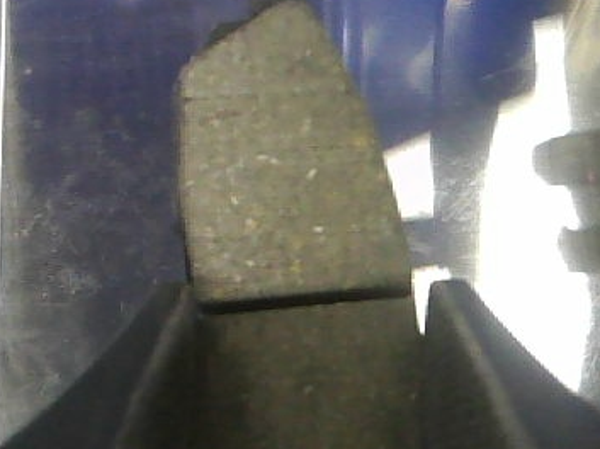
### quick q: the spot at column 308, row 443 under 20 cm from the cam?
Yes.

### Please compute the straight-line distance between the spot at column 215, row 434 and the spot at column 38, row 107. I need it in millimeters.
approx 353 mm

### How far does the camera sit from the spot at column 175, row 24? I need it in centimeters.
48.6 cm or so.

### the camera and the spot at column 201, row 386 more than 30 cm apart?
No.

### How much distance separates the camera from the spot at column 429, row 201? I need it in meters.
Its depth is about 0.433 m.

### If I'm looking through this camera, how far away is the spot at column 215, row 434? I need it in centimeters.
11.3 cm, roughly.

